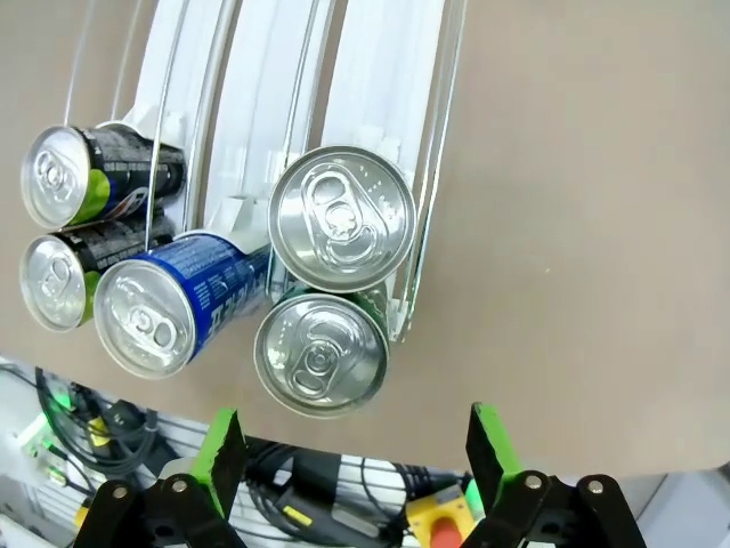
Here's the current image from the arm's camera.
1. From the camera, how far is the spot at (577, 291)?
Measured from the camera, the spot at (577, 291) is 11.3 inches away.
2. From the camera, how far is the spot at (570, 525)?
Measured from the camera, the spot at (570, 525) is 3.6 inches away.
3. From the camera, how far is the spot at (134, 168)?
Measured from the camera, the spot at (134, 168) is 7.7 inches away.
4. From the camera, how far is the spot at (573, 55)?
Measured from the camera, the spot at (573, 55) is 9.6 inches away.
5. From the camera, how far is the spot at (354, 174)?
Measured from the camera, the spot at (354, 174) is 5.4 inches away.
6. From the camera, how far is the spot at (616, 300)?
Measured from the camera, the spot at (616, 300) is 11.3 inches away.
